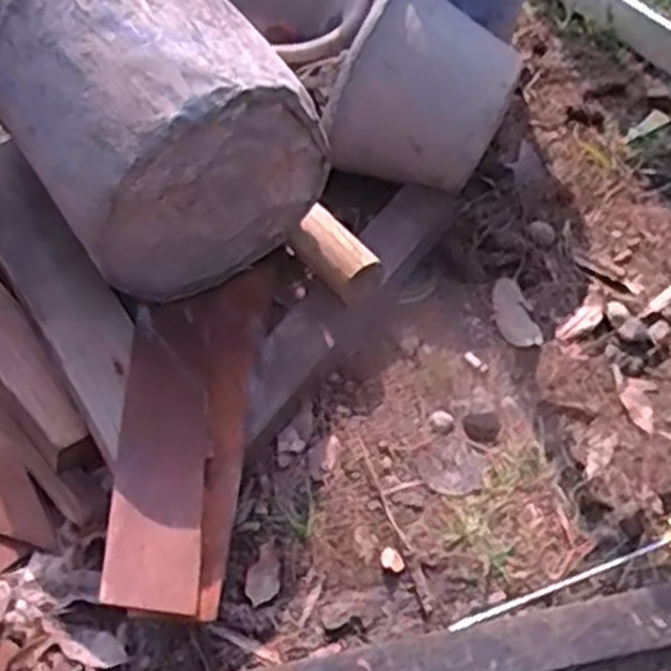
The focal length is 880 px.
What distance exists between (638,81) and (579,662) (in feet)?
2.983

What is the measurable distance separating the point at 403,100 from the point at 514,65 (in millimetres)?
139

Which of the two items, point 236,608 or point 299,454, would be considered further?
point 299,454

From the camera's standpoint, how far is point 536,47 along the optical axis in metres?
1.388

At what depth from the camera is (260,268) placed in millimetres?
1000

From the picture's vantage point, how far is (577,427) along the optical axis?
0.951 meters

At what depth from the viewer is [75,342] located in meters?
0.855

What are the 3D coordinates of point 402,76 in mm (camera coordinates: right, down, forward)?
(76, -298, 1010)

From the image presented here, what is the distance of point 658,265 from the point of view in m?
1.112

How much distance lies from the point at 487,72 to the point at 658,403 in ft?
1.368

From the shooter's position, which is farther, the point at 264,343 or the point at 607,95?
the point at 607,95

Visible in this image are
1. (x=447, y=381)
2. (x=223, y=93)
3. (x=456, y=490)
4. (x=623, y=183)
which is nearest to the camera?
(x=223, y=93)

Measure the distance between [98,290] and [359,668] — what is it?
1.452 ft

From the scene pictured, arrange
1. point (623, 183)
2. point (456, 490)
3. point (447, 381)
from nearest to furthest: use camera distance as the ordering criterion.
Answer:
point (456, 490) < point (447, 381) < point (623, 183)

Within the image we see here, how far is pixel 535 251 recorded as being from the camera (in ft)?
3.650

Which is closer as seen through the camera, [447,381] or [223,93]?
[223,93]

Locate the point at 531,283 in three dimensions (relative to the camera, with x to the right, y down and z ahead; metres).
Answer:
(0.235, -0.064, 1.079)

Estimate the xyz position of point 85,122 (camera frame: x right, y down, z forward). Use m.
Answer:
(-0.227, -0.194, 0.782)

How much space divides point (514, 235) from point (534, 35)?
0.456m

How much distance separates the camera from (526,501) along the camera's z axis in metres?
0.874

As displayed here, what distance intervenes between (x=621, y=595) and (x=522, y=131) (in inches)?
27.00

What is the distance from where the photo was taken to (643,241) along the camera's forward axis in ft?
3.750

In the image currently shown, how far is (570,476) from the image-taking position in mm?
899
